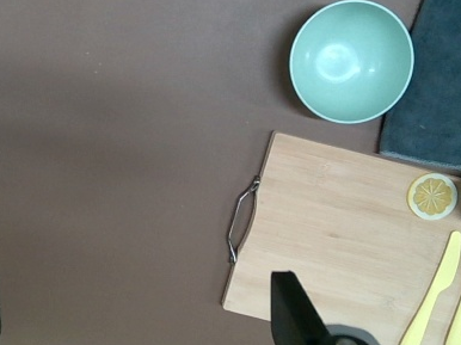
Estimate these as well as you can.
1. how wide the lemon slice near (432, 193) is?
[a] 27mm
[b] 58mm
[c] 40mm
[b] 58mm
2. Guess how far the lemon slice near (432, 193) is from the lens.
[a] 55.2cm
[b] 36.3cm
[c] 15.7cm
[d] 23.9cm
[a] 55.2cm
